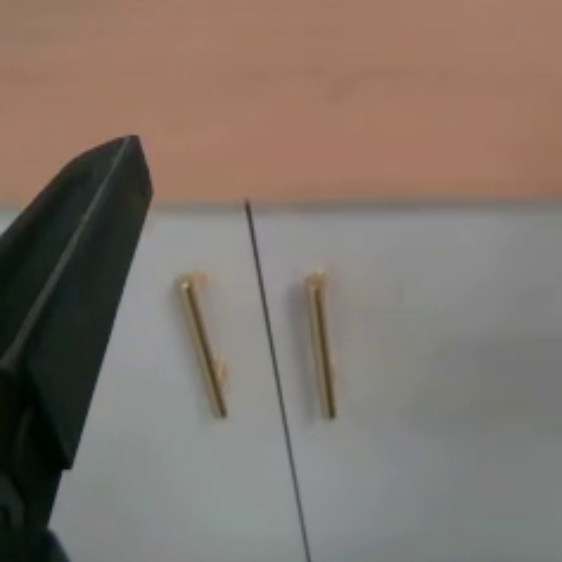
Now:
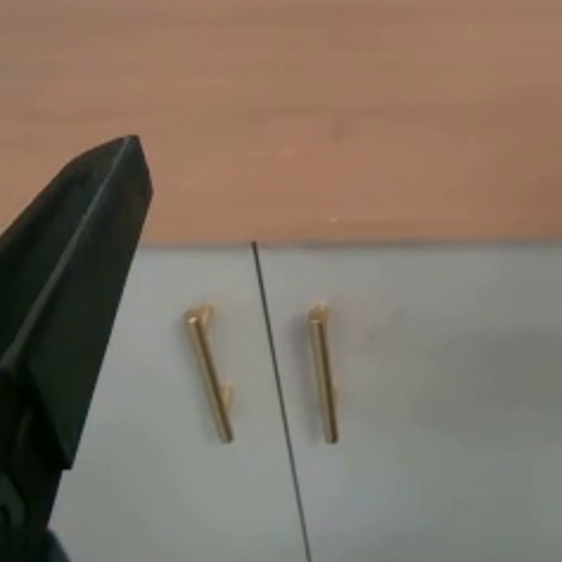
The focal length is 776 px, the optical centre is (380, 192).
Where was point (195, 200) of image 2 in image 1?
[187, 160]
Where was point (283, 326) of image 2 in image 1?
[278, 295]
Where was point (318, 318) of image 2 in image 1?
[315, 286]
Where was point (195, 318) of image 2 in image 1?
[187, 285]
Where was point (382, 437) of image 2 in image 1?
[382, 416]
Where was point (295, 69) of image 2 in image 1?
[291, 35]
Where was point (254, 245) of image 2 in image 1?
[248, 208]
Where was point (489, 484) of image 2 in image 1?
[492, 467]
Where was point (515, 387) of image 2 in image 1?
[519, 362]
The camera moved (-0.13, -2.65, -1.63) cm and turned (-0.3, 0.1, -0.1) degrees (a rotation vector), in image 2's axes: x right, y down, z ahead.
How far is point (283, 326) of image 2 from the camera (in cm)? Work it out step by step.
In image 1: (278, 295)
Lens distortion: small
Without the rotation = (278, 295) rotated by (0.3, -0.1, 0.1) degrees = (277, 291)
Disparity in y = 291 − 326 = -35 px
Pixels from centre = 291 − 192 = 99 px
Depth = (focal length × move down − pixels from centre × move ahead) ÷ disparity = (776 × (-2.65) − 99 × (-1.63)) ÷ (-35) = (-2056.4 − (-161.37)) ÷ (-35) = -1895.03 ÷ (-35) = 54.1 cm
